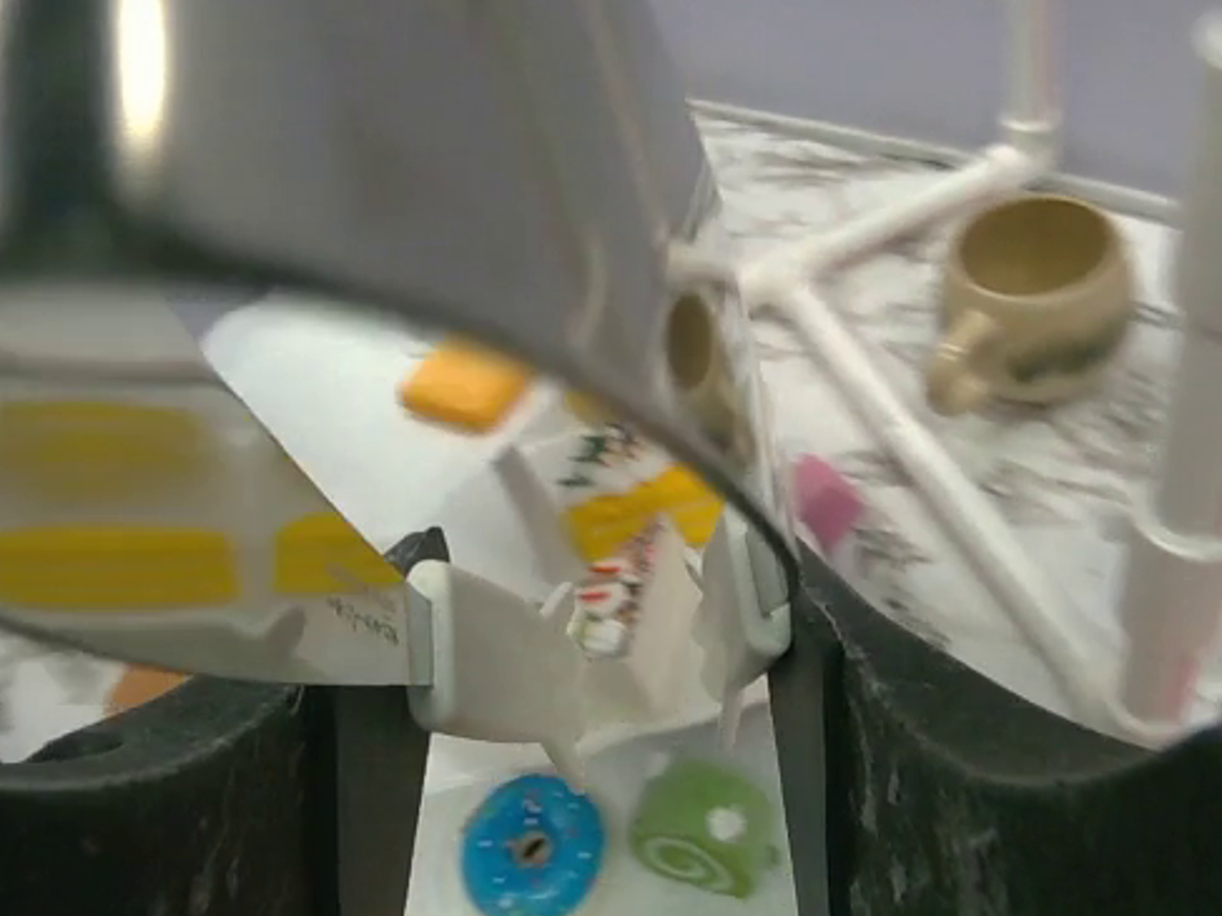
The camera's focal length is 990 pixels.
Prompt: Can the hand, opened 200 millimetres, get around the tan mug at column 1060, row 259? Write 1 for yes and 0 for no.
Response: 1

